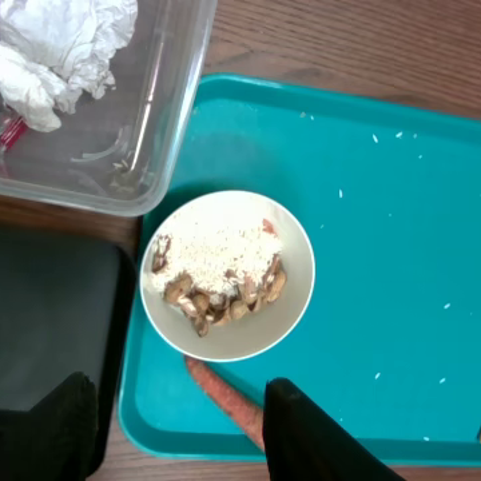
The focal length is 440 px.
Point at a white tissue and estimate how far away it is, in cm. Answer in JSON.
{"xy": [63, 35], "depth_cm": 25.0}
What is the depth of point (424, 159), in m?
0.342
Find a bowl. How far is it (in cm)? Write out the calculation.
Pixel: (235, 341)
Endpoints: (139, 276), (314, 276)
Size in pixels = 314 − 139 = 175 px
True size ≈ 12.1 cm
Depth = focal length × true size ÷ size in pixels = 440 × 12.1 ÷ 175 = 30.4 cm
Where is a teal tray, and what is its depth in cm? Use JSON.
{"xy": [428, 195], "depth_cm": 34.9}
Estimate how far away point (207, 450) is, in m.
0.362
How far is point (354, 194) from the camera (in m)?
0.339
